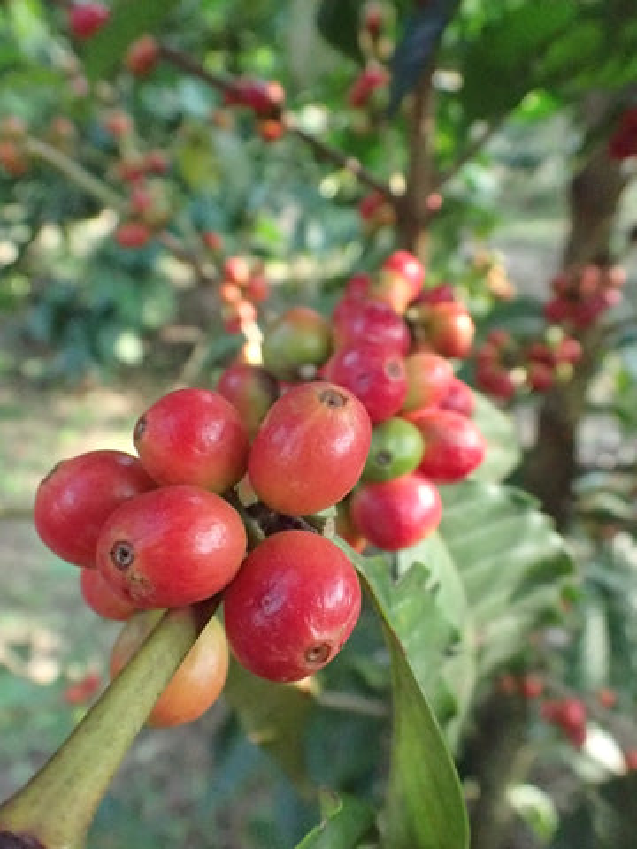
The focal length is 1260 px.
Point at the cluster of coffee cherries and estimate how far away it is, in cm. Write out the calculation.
Position in the image: (218, 527)
Edge pixels: (41, 538), (356, 481)
Apparent span = √((356 - 41)² + (538 - 481)²) = 320 px
Actual span ≈ 3.4 cm
Distance from the camera = focal length × actual span / apparent span = 1260 × 3.4 / 320 = 13.4 cm
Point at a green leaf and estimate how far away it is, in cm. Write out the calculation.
Position in the image: (503, 563)
Edge pixels: (485, 483), (522, 648)
Apparent span = √((522 - 485)² + (648 - 483)²) = 169 px
Actual span ≈ 2.9 cm
Distance from the camera = focal length × actual span / apparent span = 1260 × 2.9 / 169 = 21.6 cm
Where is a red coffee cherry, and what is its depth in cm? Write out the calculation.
Position in the image: (291, 605)
Edge pixels: (259, 674), (322, 536)
Apparent span = √((322 - 259)² + (674 - 536)²) = 152 px
Actual span ≈ 1.5 cm
Distance from the camera = focal length × actual span / apparent span = 1260 × 1.5 / 152 = 12.4 cm
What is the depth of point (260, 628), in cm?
12.8
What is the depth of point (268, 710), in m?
0.20
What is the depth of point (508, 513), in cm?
20.7
